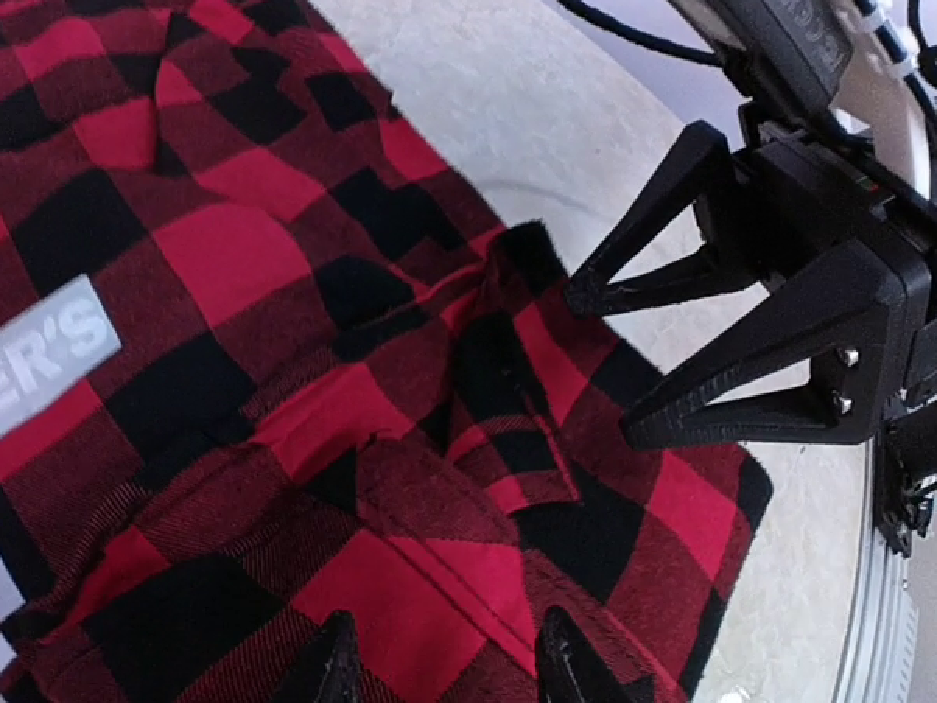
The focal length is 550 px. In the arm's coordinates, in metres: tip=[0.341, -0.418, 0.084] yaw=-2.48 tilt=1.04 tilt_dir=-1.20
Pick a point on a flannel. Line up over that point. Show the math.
Flannel: pixel (354, 411)
Where the gripper would land: (418, 632)
Offset right in the picture ≈ -0.008 m
Offset up in the picture ≈ 0.060 m
Picture right, in the arm's axes = (cos(yaw), sin(yaw)) = (cos(-2.48), sin(-2.48)) = (-0.789, -0.614)
Picture up, in the arm's axes = (-sin(yaw), cos(yaw)) = (0.614, -0.789)
Move = offset right × picture right + offset up × picture up = -0.008 × (-0.789, -0.614) + 0.060 × (0.614, -0.789) = (0.043, -0.042) m
Goal = tip + move = (0.341, -0.418) + (0.043, -0.042) = (0.384, -0.460) m
Distance to move = √(0.043² + (-0.042)²) = 0.060 m
Lined up to begin with (within 0.02 m)? 0.060 ≥ 0.02, so no
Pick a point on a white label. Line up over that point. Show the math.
White label: pixel (11, 377)
Where the gripper would land: (418, 632)
Offset right in the picture ≈ -0.109 m
Offset up in the picture ≈ 0.056 m
Picture right, in the arm's axes = (cos(yaw), sin(yaw)) = (cos(-2.48), sin(-2.48)) = (-0.789, -0.614)
Picture up, in the arm's axes = (-sin(yaw), cos(yaw)) = (0.614, -0.789)
Move = offset right × picture right + offset up × picture up = -0.109 × (-0.789, -0.614) + 0.056 × (0.614, -0.789) = (0.120, 0.023) m
Goal = tip + move = (0.341, -0.418) + (0.120, 0.023) = (0.461, -0.395) m
Distance to move = √(0.120² + 0.023²) = 0.122 m
Lined up to begin with (within 0.02 m)? 0.122 ≥ 0.02, so no
